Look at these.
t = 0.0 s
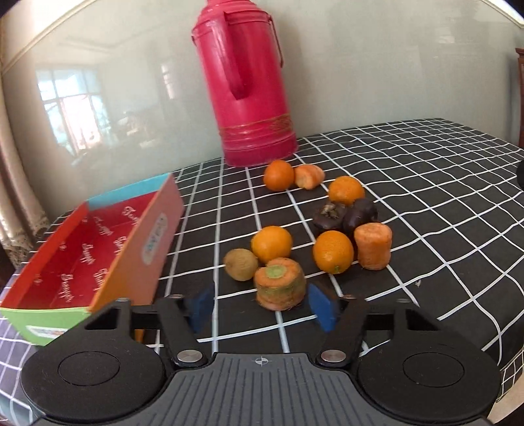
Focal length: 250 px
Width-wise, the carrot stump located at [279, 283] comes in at 33mm.
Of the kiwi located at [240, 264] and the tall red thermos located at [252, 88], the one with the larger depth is the tall red thermos.
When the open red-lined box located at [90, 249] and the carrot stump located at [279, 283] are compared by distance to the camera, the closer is the carrot stump.
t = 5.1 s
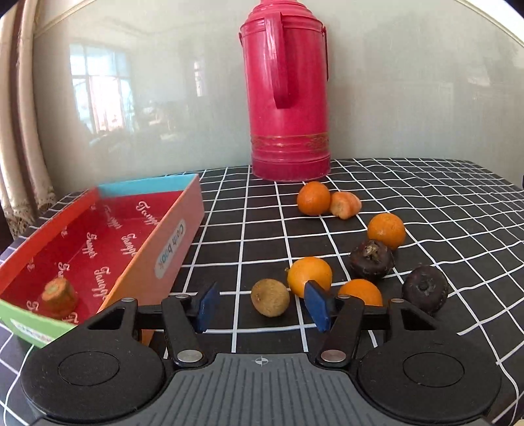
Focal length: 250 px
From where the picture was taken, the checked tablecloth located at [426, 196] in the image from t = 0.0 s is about 233mm away.
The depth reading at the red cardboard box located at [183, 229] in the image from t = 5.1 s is 228mm.
